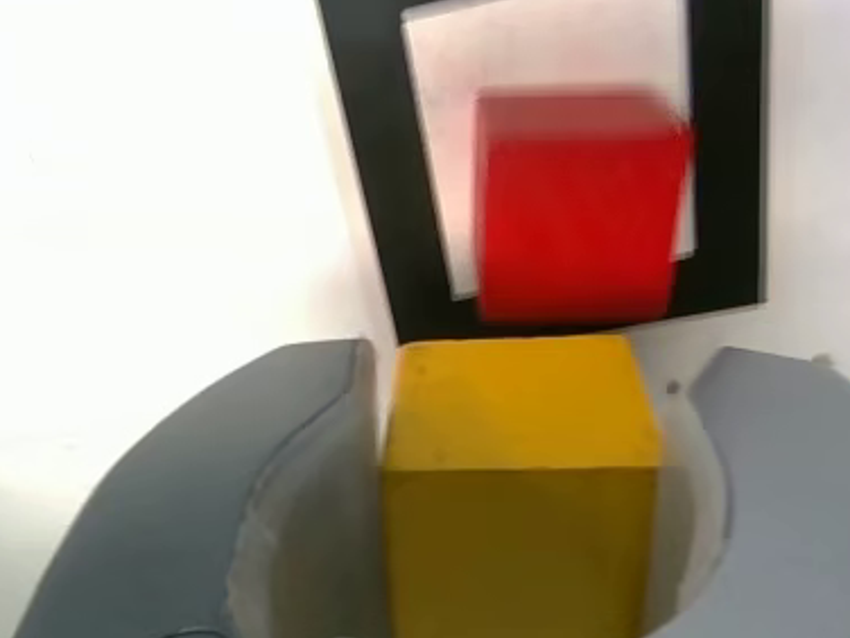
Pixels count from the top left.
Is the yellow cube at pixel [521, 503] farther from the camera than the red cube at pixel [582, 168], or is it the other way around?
The red cube
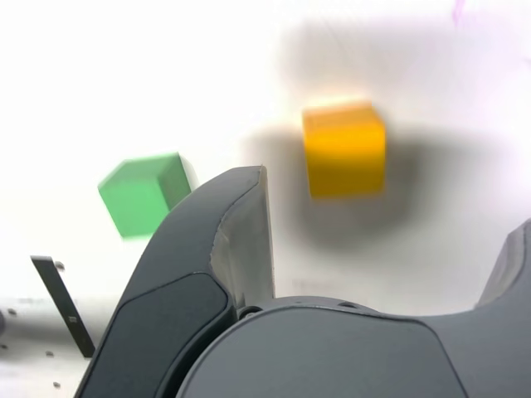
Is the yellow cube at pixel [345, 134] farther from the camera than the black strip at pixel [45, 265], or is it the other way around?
The black strip
